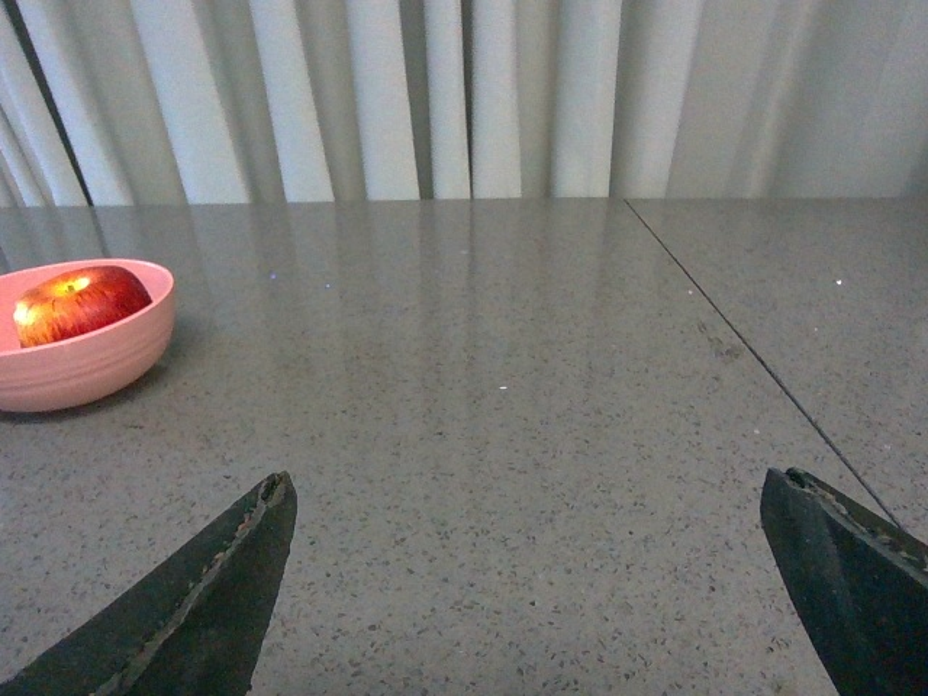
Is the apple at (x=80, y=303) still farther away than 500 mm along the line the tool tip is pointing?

No.

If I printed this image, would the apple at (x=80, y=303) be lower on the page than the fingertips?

No.

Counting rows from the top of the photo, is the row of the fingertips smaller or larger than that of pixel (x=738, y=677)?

Smaller.

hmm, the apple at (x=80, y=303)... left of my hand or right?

Left.

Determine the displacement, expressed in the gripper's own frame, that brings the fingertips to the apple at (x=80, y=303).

230 mm to the left, then 70 mm down, then 223 mm forward.

